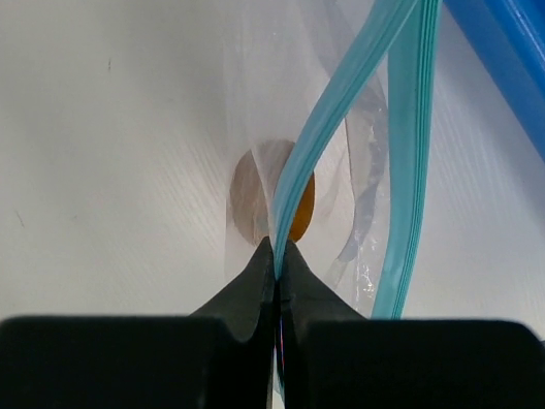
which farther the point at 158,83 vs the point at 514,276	the point at 514,276
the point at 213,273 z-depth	0.365 metres
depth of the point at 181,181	0.338 metres
